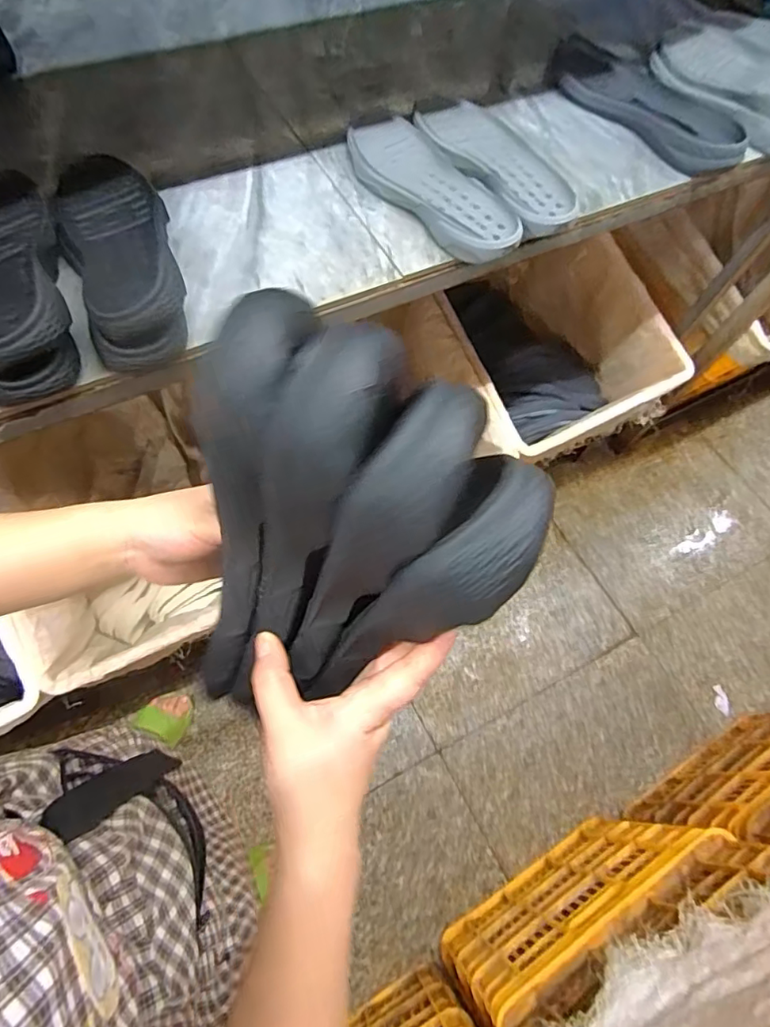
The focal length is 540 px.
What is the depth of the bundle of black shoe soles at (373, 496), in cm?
30.3
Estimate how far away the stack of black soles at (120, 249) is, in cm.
55.7
